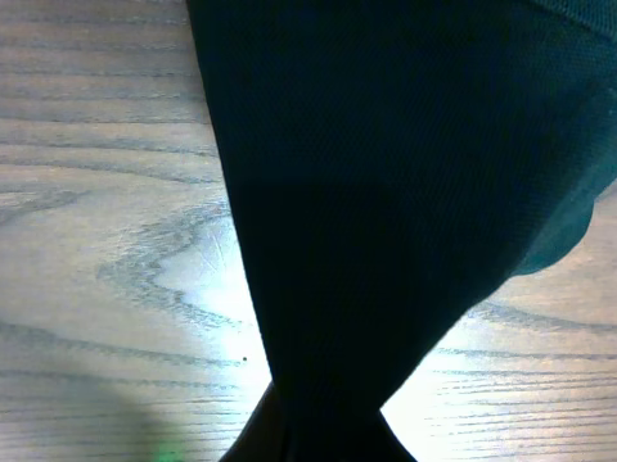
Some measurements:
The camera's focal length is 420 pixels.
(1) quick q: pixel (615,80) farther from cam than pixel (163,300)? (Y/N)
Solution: N.
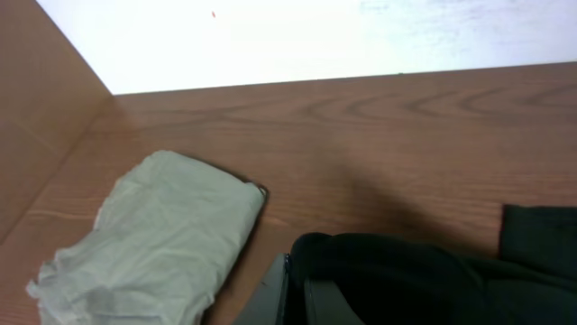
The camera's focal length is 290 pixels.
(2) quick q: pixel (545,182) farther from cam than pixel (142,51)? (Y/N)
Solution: N.
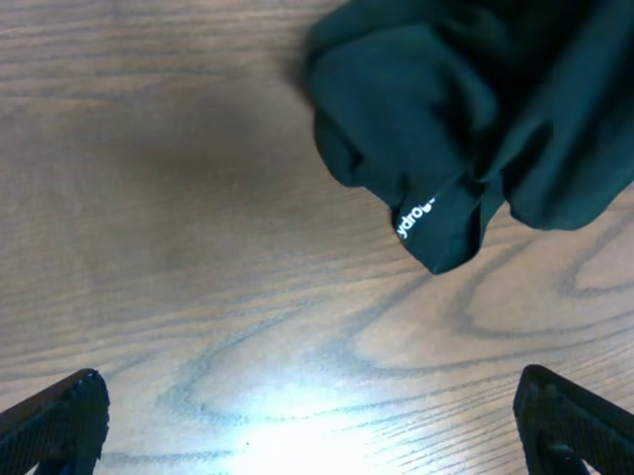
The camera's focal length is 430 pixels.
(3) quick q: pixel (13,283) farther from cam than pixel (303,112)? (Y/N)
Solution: N.
